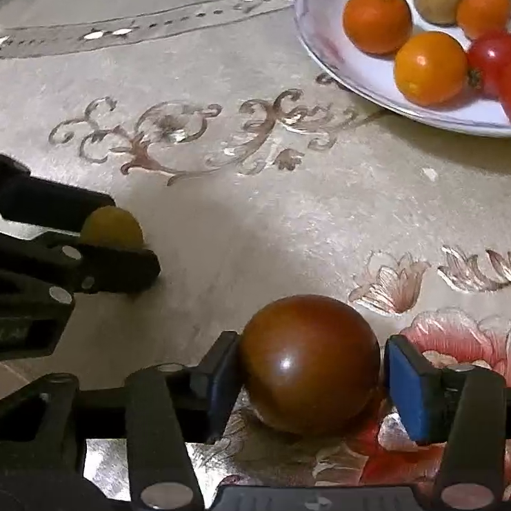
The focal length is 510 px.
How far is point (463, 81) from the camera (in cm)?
20.9
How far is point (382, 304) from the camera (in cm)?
18.0
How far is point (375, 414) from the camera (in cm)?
15.7
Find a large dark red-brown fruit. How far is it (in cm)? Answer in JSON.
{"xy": [310, 362], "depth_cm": 11.9}
